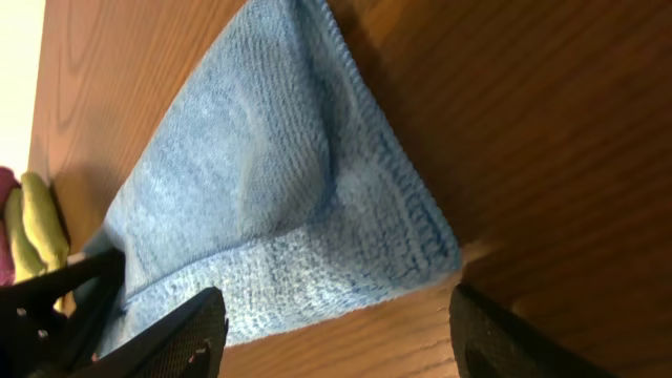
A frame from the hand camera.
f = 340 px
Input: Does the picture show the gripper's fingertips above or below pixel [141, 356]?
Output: In the picture, the gripper's fingertips are above pixel [141, 356].
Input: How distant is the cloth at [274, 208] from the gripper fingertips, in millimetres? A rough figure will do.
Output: The cloth at [274, 208] lies roughly 42 mm from the fingertips.
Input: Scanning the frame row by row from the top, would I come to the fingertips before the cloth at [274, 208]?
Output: No.
